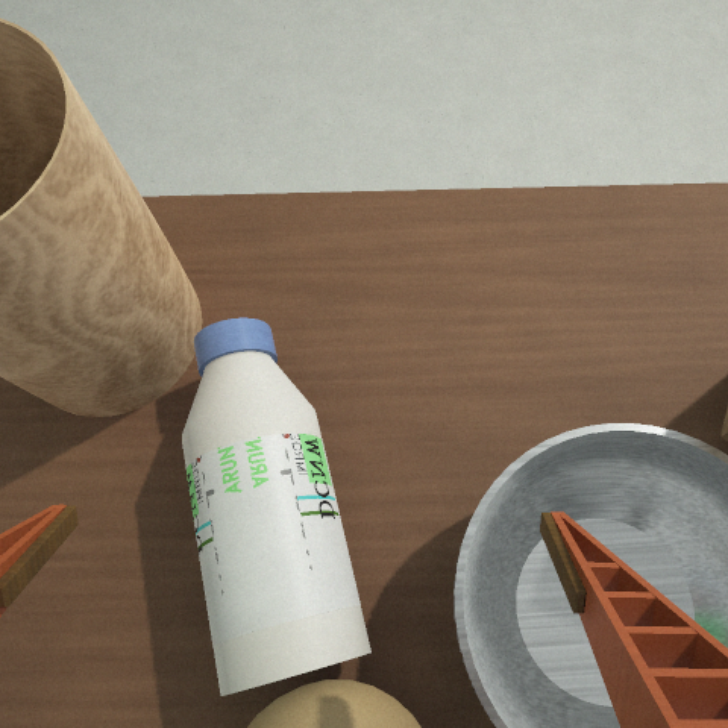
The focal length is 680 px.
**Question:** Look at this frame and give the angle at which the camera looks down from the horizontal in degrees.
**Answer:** 68°

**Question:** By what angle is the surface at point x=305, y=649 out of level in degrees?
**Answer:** 17°

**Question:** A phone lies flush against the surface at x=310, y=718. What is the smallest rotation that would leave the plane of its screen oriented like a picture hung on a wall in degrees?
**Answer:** 40°

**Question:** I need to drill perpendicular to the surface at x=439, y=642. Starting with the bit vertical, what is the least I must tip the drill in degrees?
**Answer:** 0°

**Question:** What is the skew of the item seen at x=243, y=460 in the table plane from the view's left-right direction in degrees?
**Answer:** 76°

